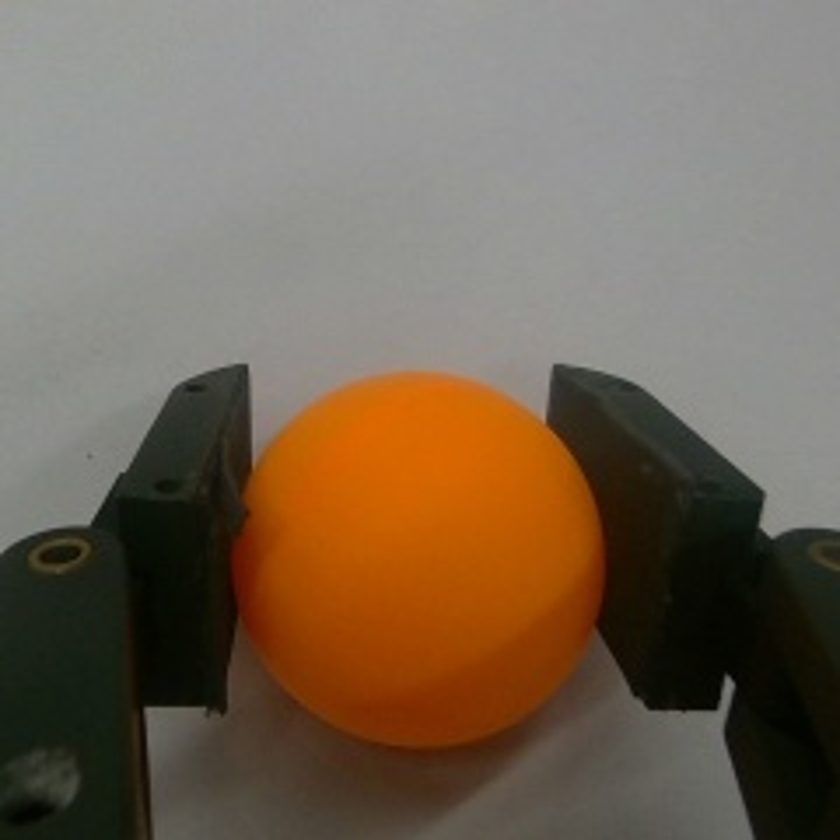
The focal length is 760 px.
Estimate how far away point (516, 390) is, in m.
0.121
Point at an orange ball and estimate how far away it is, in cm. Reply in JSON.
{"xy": [414, 561], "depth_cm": 6.8}
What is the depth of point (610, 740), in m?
0.095
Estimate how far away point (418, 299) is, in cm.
13.0
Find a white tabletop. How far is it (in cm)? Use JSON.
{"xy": [628, 211], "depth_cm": 13.9}
